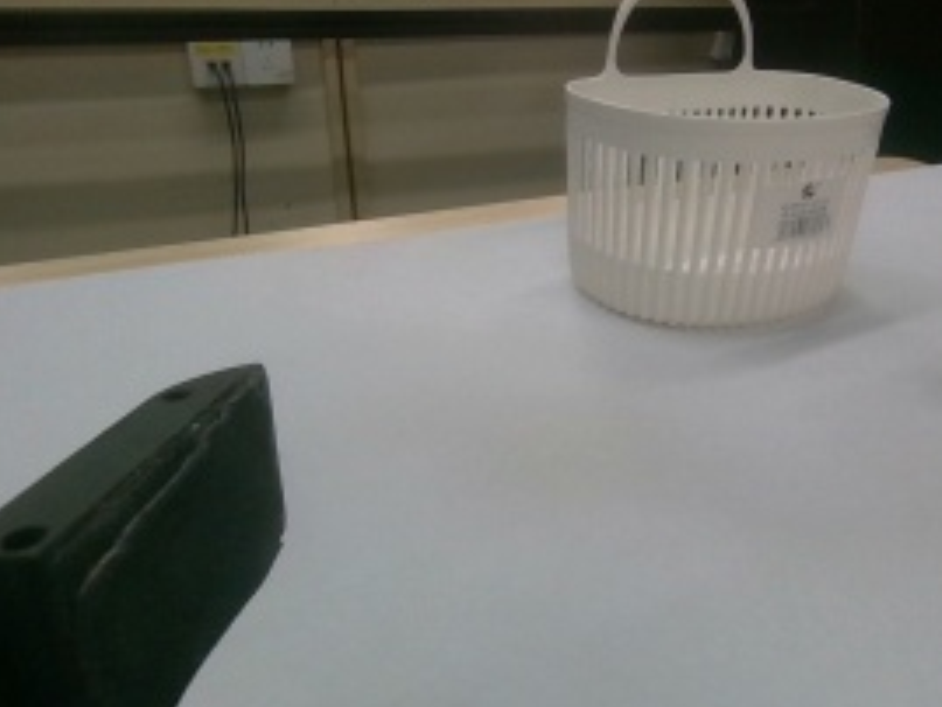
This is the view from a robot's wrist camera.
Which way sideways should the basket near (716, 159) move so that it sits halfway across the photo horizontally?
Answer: left
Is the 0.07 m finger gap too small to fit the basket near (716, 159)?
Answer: Yes
